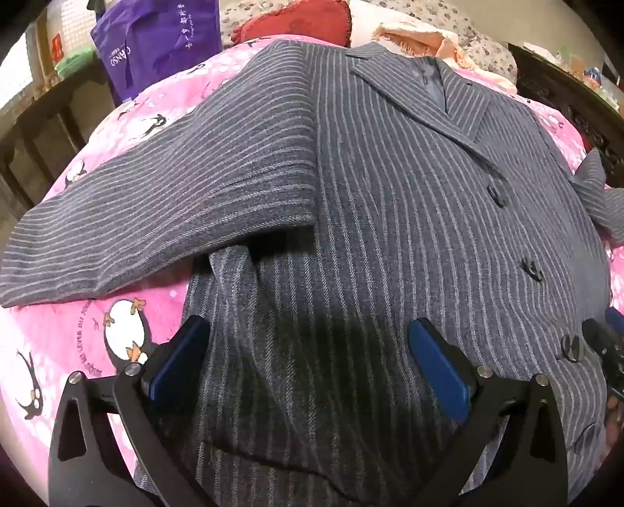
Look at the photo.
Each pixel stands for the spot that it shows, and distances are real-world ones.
distance from pixel [357, 187] to pixel [206, 257] is roughly 3.8in
The depth of pixel [261, 214] is 4.0in.
From the viewpoint of this photo, pixel [206, 257] is 4.7in away.
The camera sees pixel [345, 387] at a depth of 3.6in.
distance from pixel [429, 65] to pixel [345, 387] is roughly 14.8in
